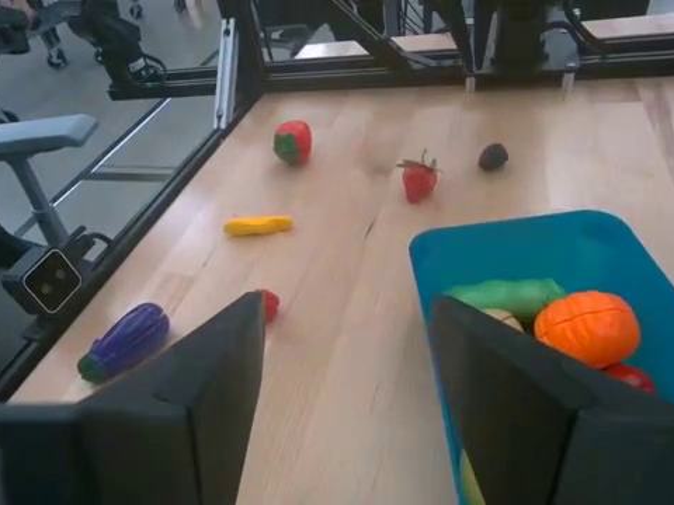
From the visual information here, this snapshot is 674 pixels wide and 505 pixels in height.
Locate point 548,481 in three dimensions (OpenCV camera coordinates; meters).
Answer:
(0.030, 0.033, 0.068)

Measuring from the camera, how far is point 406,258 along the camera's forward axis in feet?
1.280

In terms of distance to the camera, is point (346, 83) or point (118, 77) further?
point (118, 77)

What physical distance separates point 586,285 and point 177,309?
0.312 meters

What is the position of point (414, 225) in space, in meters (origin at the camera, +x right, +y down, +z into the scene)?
(0.069, -0.025, 0.419)

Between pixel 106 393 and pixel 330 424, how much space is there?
25.0 centimetres

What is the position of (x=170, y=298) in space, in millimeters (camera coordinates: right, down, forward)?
(-148, 40, 398)

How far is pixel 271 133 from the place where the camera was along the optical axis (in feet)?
1.971

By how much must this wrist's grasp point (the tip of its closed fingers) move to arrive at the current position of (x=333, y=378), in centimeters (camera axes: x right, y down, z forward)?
(-0.6, 6.8, 20.5)

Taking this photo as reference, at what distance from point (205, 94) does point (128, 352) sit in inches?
20.83

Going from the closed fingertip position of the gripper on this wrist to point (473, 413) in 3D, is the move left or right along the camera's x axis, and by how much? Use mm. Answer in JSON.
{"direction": "right", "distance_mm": 23}

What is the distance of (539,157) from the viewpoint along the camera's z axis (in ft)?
1.535

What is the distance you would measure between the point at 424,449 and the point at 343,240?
0.200 meters

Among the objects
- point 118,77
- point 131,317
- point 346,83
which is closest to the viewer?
point 131,317

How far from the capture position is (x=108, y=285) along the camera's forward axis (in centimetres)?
42.3

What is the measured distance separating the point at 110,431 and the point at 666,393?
302 mm

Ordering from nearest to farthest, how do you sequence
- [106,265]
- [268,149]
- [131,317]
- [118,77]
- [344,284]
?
[131,317]
[344,284]
[106,265]
[268,149]
[118,77]

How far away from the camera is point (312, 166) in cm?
52.2

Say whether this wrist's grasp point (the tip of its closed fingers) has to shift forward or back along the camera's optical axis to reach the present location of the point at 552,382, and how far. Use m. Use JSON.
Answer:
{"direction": "back", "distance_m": 0.041}

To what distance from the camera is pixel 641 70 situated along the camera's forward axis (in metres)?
0.554

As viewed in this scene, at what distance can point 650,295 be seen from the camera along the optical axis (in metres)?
0.269

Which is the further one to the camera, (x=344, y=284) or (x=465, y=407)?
(x=344, y=284)

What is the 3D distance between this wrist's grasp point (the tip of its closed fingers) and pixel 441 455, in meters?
0.195

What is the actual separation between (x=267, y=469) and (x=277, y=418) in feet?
0.107

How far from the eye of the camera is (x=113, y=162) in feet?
8.953

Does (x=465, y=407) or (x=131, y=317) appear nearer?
(x=465, y=407)

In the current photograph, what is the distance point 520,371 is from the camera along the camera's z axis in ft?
0.241
